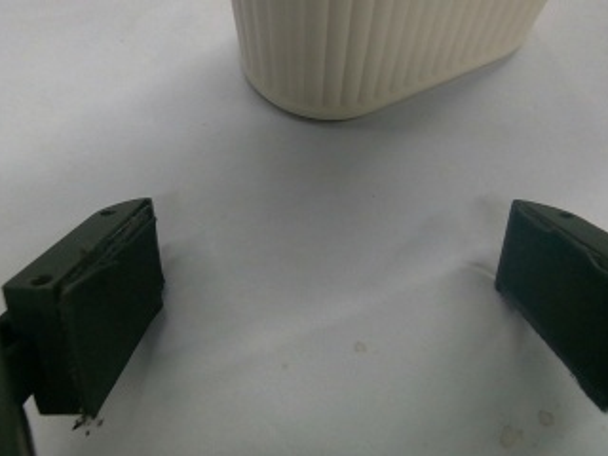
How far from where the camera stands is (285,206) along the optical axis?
0.351 feet

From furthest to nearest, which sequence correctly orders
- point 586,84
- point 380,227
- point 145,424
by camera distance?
1. point 586,84
2. point 380,227
3. point 145,424

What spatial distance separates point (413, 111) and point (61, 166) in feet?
0.33

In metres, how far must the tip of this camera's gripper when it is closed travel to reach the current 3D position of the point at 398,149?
0.03

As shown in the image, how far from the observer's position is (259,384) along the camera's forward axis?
89mm

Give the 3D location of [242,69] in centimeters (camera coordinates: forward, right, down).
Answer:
(12.6, -1.9, -4.9)

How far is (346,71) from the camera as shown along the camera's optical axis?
103 millimetres

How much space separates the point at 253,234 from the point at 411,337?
0.04 m

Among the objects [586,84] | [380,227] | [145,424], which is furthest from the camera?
[586,84]

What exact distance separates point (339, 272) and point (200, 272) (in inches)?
1.32

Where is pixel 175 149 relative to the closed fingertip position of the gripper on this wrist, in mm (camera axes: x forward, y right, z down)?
(1, -46, -28)

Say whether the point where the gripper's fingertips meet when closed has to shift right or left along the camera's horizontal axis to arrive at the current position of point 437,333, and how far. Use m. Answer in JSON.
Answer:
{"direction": "right", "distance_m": 0.020}

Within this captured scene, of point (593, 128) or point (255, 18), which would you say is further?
point (593, 128)

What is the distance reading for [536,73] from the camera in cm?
12.8

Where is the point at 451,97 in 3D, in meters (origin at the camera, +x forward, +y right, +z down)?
(0.123, 0.044, -0.039)

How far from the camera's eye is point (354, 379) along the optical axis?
90 millimetres

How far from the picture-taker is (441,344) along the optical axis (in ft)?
0.30

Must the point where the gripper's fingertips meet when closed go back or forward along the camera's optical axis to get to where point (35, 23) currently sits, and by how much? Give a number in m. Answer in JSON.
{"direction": "forward", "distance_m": 0.021}

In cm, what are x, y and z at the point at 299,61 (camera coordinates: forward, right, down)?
(10.0, -0.1, -4.1)

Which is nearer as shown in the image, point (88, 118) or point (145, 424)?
point (145, 424)

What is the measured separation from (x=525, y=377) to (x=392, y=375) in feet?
0.10

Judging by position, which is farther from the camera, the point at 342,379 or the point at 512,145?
the point at 512,145

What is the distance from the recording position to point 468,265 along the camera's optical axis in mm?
101

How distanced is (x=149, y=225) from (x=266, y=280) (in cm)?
3.1

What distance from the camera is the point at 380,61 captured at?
104 mm

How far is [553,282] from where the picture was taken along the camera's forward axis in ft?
0.23

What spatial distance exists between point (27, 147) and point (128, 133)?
0.091 ft
